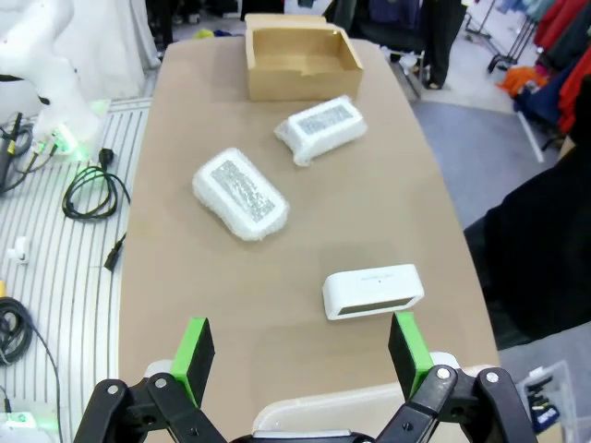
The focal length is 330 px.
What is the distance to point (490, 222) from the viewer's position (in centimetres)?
72.2

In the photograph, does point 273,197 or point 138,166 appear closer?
point 273,197

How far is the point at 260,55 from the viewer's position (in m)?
0.77

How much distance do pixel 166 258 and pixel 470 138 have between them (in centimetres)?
222.0

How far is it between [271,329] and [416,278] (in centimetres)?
21.8

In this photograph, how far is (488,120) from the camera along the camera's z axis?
2.23 metres

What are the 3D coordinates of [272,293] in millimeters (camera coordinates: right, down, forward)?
(-35, 96, 494)

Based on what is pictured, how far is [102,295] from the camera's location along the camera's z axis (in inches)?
23.15

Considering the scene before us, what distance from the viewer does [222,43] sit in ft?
2.63

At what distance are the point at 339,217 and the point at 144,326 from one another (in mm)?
359

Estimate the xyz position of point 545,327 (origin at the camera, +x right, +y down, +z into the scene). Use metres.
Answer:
(0.560, 0.222, 0.588)

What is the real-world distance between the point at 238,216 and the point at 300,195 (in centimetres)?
14.0

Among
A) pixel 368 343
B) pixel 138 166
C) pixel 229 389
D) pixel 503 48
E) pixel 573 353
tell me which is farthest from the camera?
pixel 503 48

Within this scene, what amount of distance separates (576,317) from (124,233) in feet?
3.20

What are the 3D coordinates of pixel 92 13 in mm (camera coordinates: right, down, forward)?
(-1055, -1117, 1257)

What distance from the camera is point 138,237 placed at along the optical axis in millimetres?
515

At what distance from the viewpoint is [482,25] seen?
299.1cm

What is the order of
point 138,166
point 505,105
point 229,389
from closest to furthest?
point 229,389
point 138,166
point 505,105

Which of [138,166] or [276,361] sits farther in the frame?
[138,166]

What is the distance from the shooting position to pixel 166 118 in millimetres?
646

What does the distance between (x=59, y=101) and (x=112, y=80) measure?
1.34 meters

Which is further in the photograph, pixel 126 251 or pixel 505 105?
pixel 505 105

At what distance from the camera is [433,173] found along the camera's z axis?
2.114 ft
